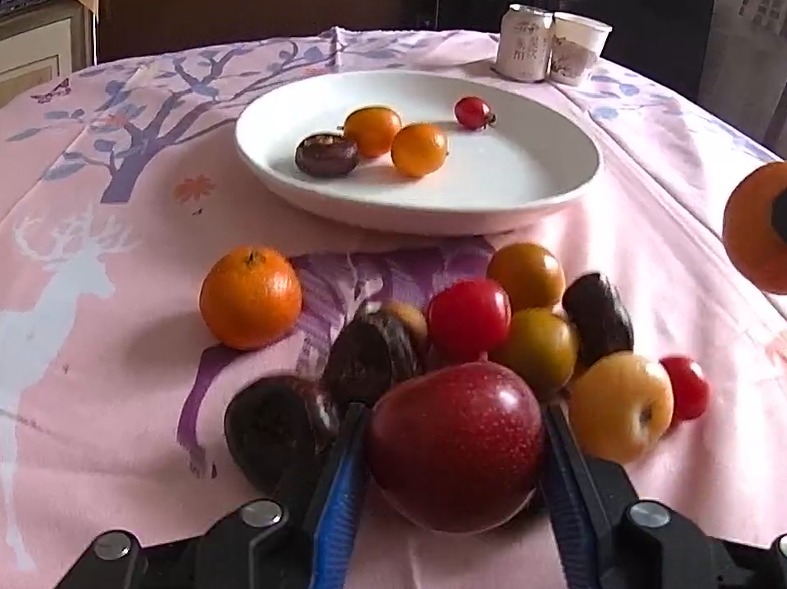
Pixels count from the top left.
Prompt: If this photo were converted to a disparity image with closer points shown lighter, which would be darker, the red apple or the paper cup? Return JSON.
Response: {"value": "the paper cup"}

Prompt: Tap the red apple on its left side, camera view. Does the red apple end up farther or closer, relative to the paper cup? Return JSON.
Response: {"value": "closer"}

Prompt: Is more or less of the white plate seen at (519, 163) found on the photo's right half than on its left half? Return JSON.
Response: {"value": "more"}

